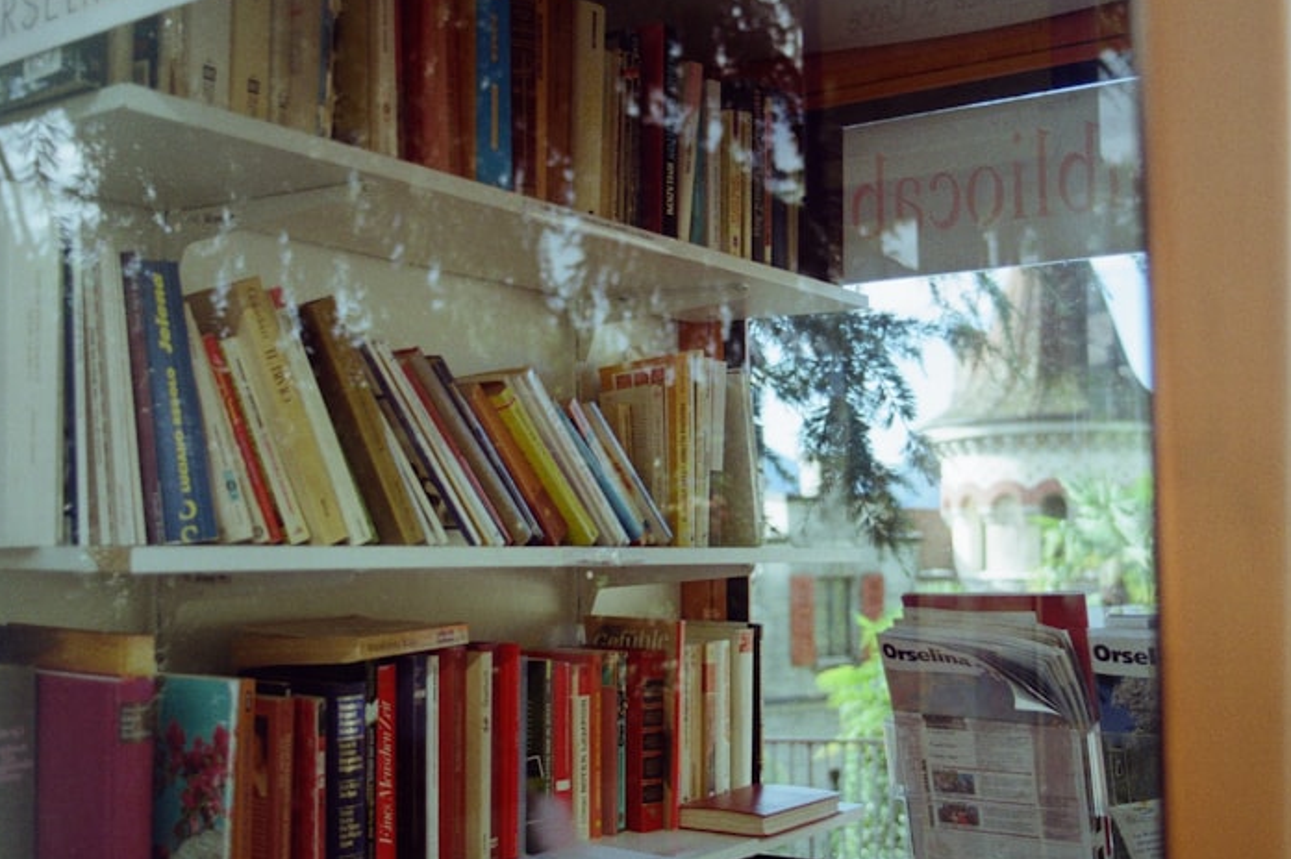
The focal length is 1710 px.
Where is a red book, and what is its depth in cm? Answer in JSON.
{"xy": [95, 841], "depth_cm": 117.9}
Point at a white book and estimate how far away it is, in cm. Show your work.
Pixel: (325, 432)
Endpoints: (280, 308), (363, 543)
Span in pixels = √((363 − 280)² + (543 − 308)²) = 249 px
Real span ≈ 19.6 cm
Depth = focal length × real span / span in pixels = 1710 × 19.6 / 249 = 134.6 cm
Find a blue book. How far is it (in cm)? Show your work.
Pixel: (169, 406)
Endpoints: (143, 258), (188, 539)
Span in pixels = √((188 − 143)² + (539 − 258)²) = 285 px
Real span ≈ 20.6 cm
Depth = focal length × real span / span in pixels = 1710 × 20.6 / 285 = 123.6 cm
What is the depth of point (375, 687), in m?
1.406
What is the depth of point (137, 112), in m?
1.227
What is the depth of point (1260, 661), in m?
0.711
